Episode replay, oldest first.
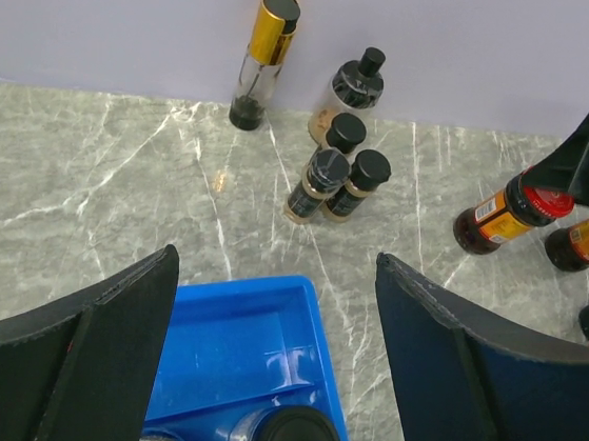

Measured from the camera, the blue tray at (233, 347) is 405 mm away.
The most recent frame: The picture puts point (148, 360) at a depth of 121 mm.
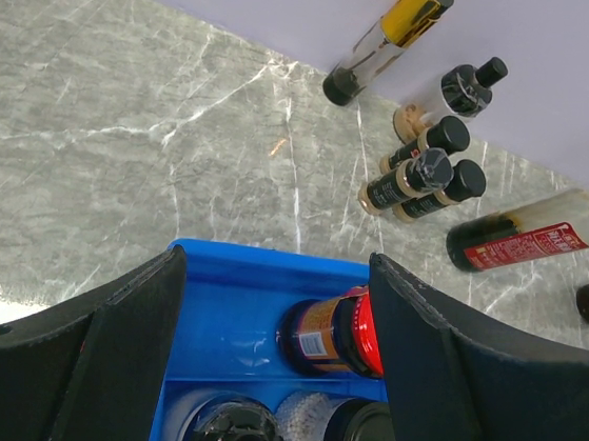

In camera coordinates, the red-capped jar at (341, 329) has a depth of 282 mm.
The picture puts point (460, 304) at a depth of 96 mm.
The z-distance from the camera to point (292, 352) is 351 mm.
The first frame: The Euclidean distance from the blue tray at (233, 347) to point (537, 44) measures 529 mm.
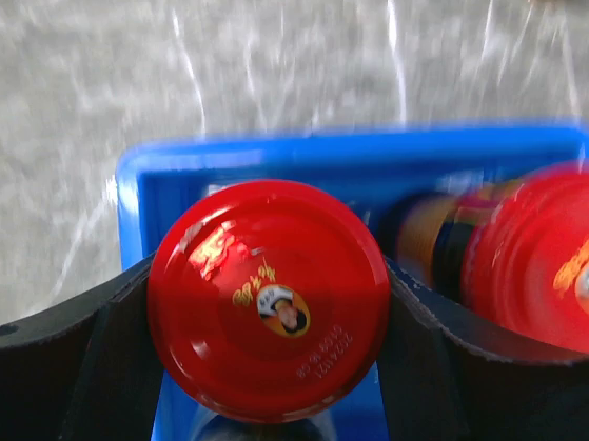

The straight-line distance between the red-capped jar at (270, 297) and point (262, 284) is 4 mm.
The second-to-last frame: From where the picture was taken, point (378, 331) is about 135 mm away.
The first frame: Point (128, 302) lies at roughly 105 mm from the camera.
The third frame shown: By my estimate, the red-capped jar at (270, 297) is 108 mm from the camera.
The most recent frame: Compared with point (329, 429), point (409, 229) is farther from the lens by 25 mm.
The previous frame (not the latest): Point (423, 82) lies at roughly 518 mm from the camera.
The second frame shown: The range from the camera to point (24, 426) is 65 mm.
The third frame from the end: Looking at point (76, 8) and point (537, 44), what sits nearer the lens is point (76, 8).
